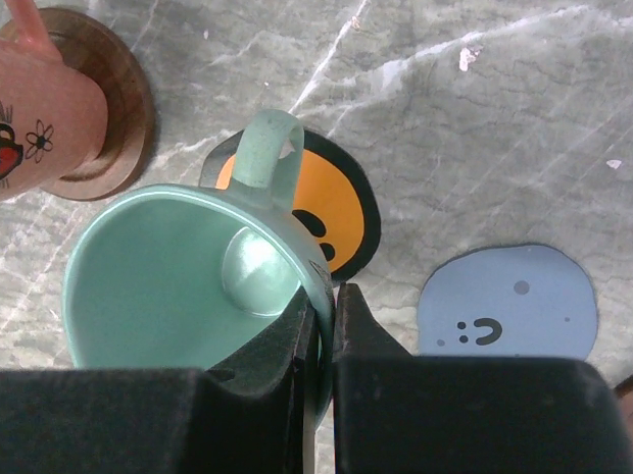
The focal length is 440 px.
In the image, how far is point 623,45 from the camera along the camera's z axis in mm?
164

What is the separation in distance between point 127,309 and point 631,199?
205mm

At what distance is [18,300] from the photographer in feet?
0.900

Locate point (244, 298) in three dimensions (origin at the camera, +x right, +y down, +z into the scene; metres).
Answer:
(-0.029, 0.025, 0.184)

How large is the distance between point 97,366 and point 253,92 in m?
0.129

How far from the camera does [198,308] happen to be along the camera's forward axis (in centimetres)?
17.5

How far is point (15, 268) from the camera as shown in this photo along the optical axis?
0.878 ft

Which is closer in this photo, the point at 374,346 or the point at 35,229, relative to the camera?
the point at 374,346

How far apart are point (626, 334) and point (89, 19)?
28.8 cm

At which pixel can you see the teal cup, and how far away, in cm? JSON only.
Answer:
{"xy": [176, 280], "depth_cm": 16.6}

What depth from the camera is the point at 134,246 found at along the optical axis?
0.145 metres

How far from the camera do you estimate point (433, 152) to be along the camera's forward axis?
0.636 ft

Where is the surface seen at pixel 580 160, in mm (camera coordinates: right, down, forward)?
(113, -33, 180)

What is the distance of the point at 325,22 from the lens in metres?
0.189

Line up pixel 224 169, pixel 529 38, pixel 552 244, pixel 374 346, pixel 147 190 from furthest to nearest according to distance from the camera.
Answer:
pixel 224 169
pixel 552 244
pixel 529 38
pixel 147 190
pixel 374 346

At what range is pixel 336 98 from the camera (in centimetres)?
19.7

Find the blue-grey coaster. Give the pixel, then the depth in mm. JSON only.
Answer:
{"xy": [510, 300], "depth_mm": 202}

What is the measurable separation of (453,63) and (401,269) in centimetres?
9.5

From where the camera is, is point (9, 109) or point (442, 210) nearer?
point (9, 109)
